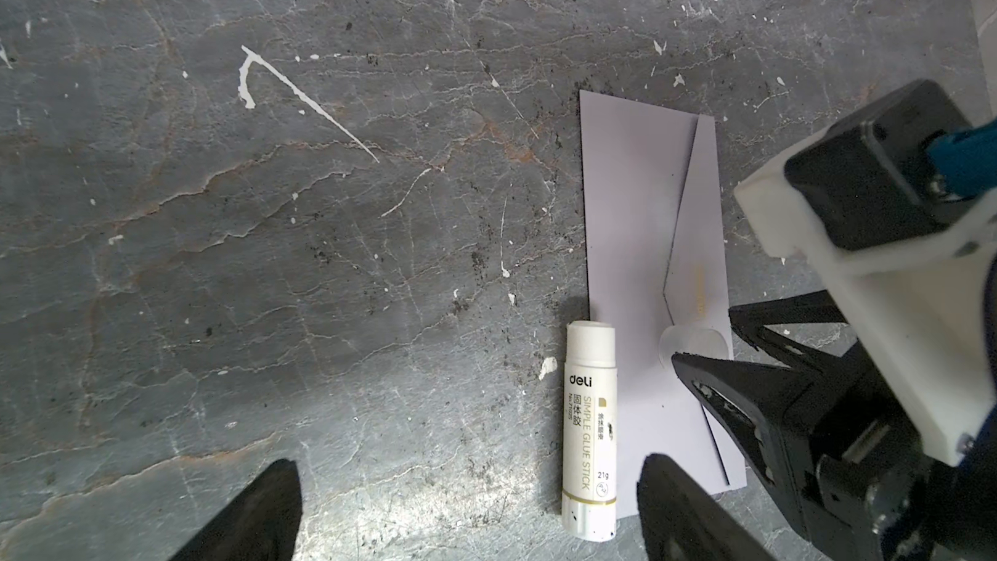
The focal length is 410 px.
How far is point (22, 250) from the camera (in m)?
0.14
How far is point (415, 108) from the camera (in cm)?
20.1
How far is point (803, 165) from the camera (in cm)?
11.5
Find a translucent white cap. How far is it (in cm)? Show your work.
Position in the image: (589, 336)
Opposite edges: (566, 342), (615, 344)
Size in pixels = √((615 - 566)² + (344 - 342)²) = 49 px
Physical size ≈ 2.3 cm
Distance = focal length × physical size / size in pixels = 410 × 2.3 / 49 = 19.2 cm
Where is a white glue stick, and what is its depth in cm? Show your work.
Position in the image: (589, 375)
Opposite edges: (564, 430), (616, 431)
Size in pixels = √((616 - 564)² + (431 - 430)²) = 52 px
Physical size ≈ 2.4 cm
Distance = focal length × physical size / size in pixels = 410 × 2.4 / 52 = 18.9 cm
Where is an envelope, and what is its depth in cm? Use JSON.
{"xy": [651, 149], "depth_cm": 25.2}
